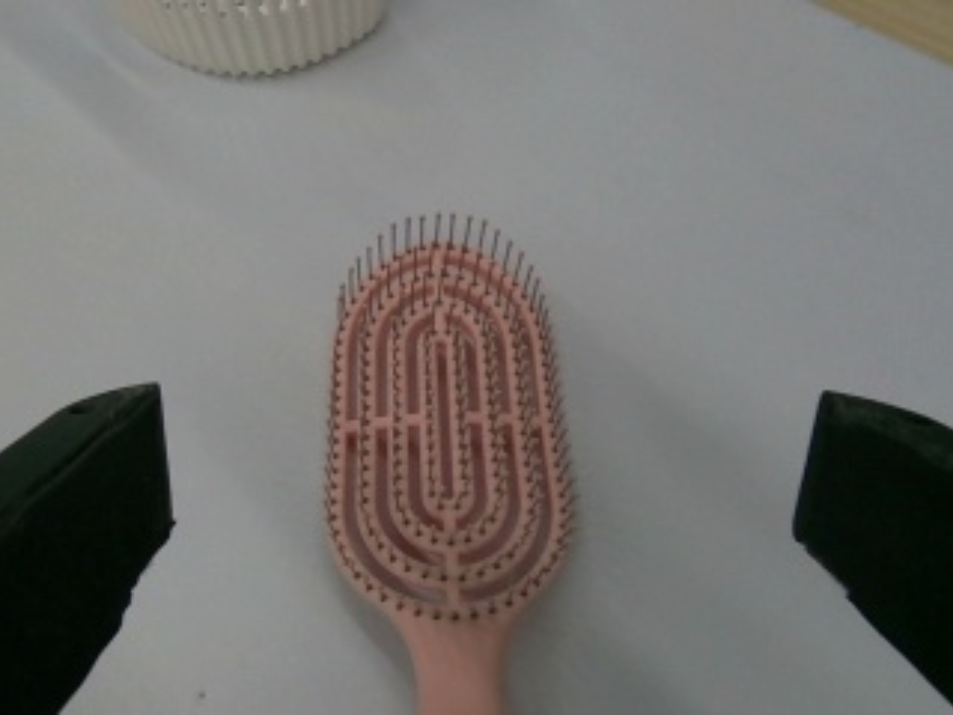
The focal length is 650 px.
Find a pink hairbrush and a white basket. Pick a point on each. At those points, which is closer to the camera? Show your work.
Pink hairbrush: pixel (451, 499), depth ≈ 18.3 cm
White basket: pixel (221, 37), depth ≈ 26.0 cm
Compare the depths: 18.3 < 26.0
Closer: pink hairbrush
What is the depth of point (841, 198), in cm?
24.7
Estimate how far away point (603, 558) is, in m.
0.188
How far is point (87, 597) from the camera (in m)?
0.070
